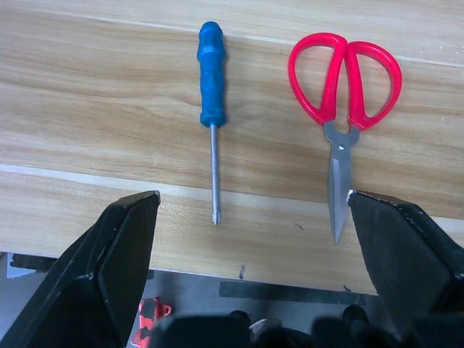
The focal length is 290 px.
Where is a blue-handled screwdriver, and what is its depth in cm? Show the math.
Location: (212, 51)
Endpoints: (210, 22), (213, 222)
Size in pixels = √((213 - 210)² + (222 - 22)²) = 200 px
Actual size ≈ 13.6 cm
Depth = focal length × actual size / size in pixels = 290 × 13.6 / 200 = 19.7 cm
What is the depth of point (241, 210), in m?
0.180
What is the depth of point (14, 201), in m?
0.176
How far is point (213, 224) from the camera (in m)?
0.178
